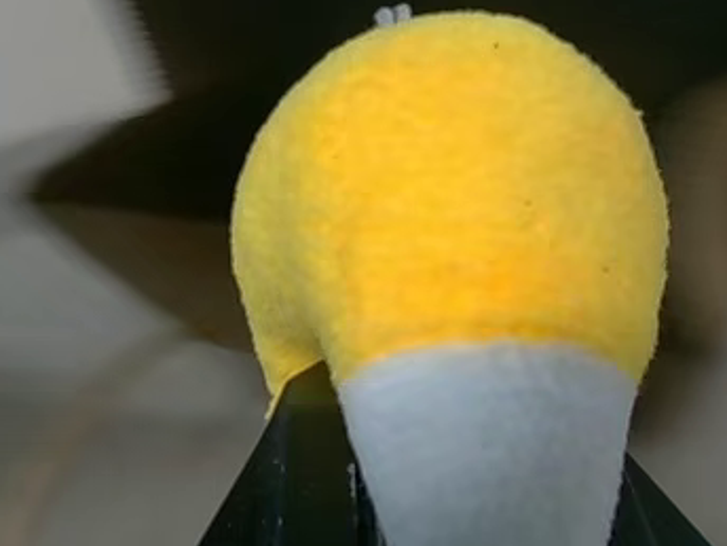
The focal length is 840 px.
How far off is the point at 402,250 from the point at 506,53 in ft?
0.07

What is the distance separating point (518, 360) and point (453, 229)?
0.037ft

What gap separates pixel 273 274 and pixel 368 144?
2.2 cm

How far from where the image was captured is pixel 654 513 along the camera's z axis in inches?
2.56

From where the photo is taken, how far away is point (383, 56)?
0.246ft

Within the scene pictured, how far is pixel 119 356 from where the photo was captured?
26.9cm

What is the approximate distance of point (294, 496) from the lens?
0.06m

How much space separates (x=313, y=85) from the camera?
78mm

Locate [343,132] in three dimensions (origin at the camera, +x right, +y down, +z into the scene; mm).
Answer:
(-2, -12, 73)

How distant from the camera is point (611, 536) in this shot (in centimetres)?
6.3

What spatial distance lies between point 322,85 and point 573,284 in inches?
1.17

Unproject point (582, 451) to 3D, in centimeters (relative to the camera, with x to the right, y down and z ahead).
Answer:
(1.6, 1.3, 6.1)

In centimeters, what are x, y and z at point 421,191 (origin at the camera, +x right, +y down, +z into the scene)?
(0.5, -0.6, 6.6)

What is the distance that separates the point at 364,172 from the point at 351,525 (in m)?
0.03

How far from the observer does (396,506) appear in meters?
0.06

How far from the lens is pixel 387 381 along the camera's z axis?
62 mm

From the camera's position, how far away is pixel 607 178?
0.225 ft
